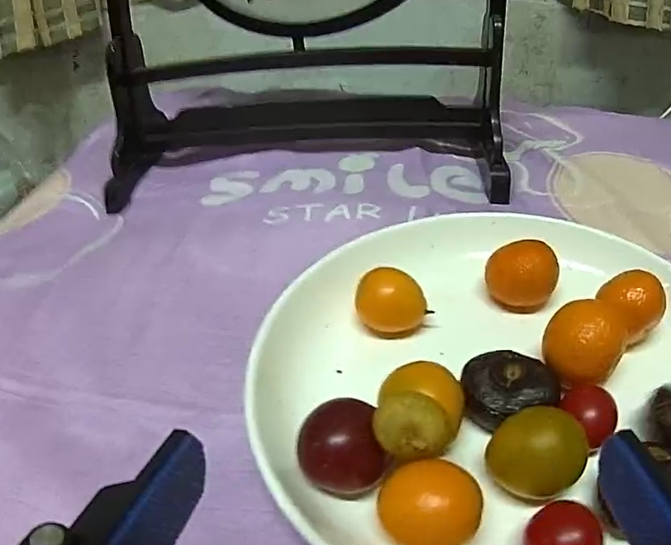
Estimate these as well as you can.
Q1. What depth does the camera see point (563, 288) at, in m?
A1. About 0.293 metres.

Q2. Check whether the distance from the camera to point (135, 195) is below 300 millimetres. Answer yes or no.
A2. No.

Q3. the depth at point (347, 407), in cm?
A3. About 19.5 centimetres.

